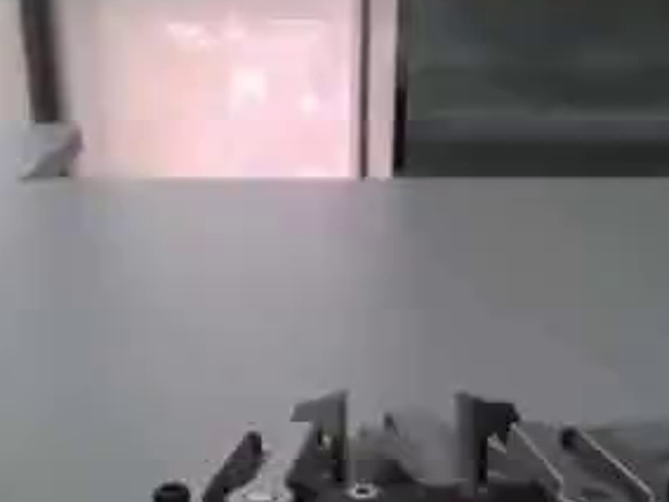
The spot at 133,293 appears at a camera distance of 17.2 in.
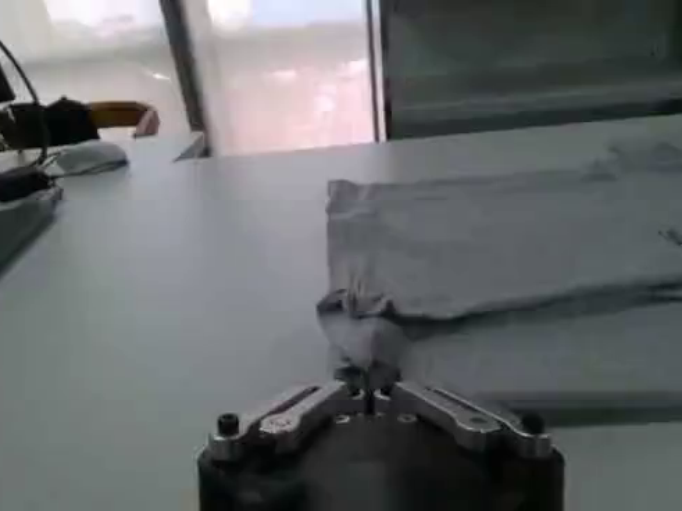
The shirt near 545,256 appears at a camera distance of 12.7 in.
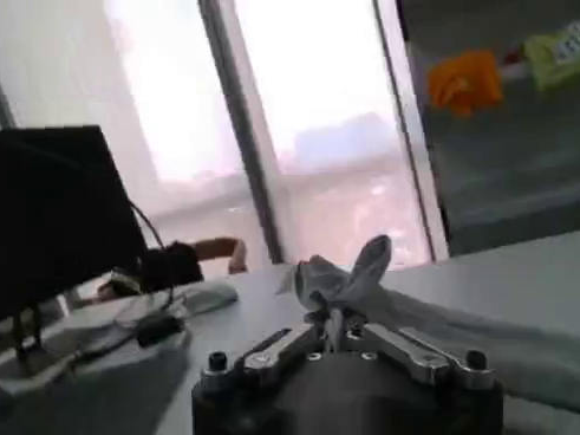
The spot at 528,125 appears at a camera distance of 53.2 in.
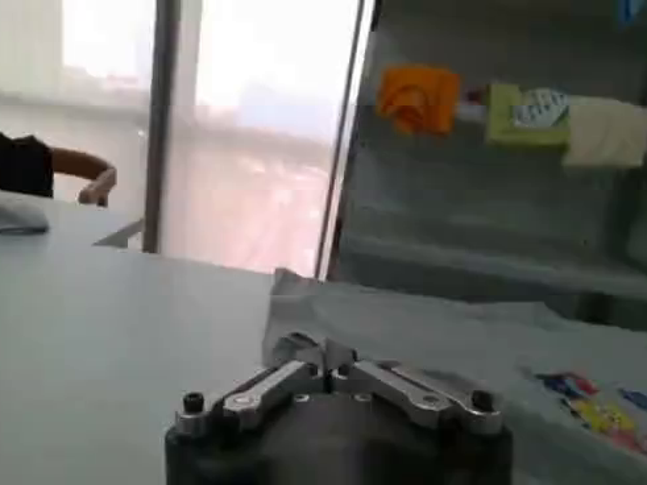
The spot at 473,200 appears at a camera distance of 58.4 in.
